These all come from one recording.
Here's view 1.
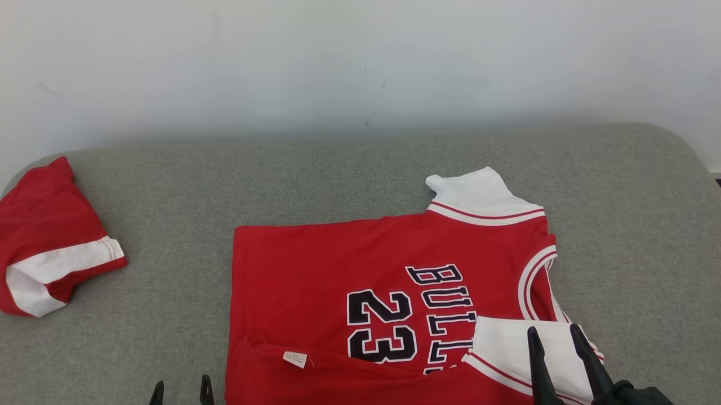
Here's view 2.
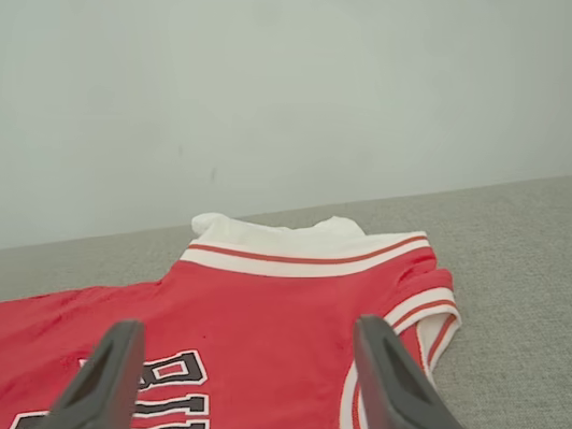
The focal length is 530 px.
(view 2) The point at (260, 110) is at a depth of 62 centimeters.
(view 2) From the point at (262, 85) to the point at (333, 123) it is 9 centimeters.
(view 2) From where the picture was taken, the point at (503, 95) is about 61 centimeters away.
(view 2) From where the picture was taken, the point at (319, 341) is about 27 centimeters away.
